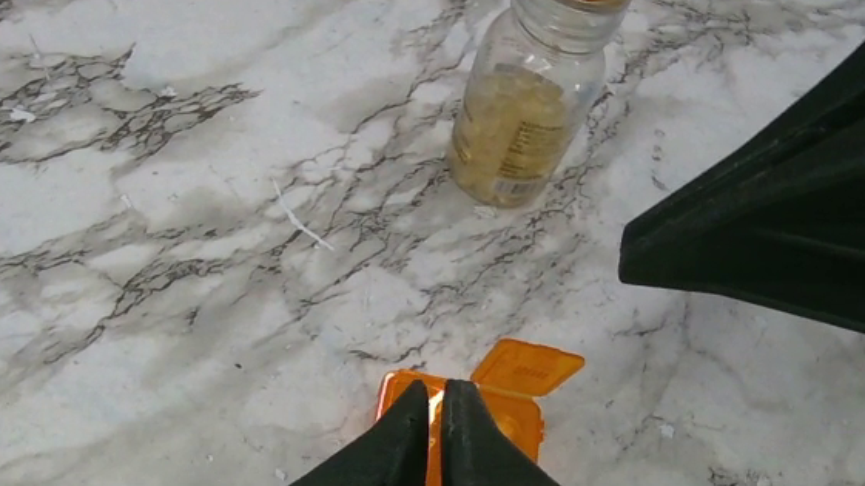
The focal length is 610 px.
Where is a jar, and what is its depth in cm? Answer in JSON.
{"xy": [538, 71], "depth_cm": 21.4}
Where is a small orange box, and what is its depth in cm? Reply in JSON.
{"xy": [517, 372], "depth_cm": 19.3}
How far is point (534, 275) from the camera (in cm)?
26.4
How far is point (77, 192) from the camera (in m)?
0.228
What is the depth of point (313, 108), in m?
0.274
